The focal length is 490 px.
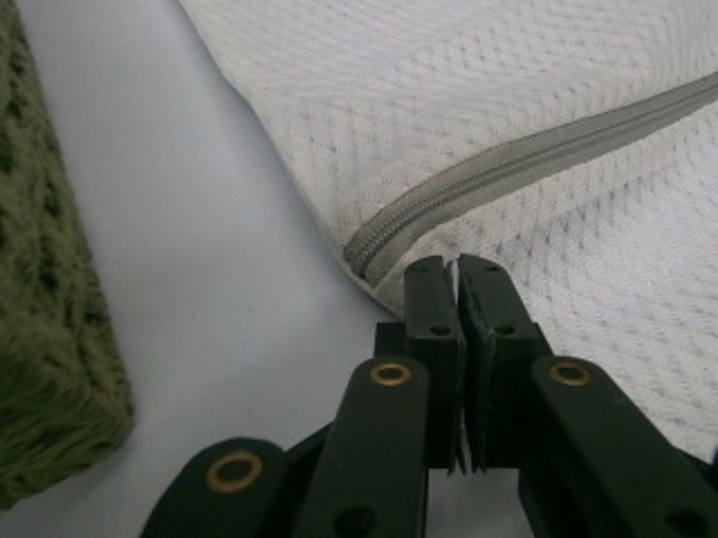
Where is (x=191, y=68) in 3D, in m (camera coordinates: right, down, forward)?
(-0.057, -0.069, 0.173)

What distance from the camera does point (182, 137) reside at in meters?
0.16

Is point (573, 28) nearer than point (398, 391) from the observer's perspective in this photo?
No

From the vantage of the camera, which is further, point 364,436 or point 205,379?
point 205,379

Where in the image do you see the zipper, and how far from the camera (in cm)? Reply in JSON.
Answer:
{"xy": [553, 153], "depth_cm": 12.8}

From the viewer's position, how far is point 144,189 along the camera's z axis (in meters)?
0.14

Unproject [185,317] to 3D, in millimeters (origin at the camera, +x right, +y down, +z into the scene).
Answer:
(-42, 12, 123)

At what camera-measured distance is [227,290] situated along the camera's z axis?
0.13 m

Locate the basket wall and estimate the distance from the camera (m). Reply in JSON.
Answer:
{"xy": [3, 279], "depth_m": 0.083}

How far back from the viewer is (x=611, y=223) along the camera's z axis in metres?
0.12

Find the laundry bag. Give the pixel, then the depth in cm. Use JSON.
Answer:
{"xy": [620, 236], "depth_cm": 12.2}

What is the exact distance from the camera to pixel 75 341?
0.10 meters

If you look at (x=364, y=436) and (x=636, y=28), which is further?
(x=636, y=28)

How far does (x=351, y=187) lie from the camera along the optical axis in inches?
4.72

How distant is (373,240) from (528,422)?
52 mm

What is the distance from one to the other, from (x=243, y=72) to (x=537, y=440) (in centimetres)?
15.1

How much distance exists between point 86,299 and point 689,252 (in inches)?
6.00

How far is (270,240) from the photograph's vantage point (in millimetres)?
134

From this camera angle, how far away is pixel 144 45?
180mm

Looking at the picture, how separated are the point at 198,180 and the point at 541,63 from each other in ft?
0.40
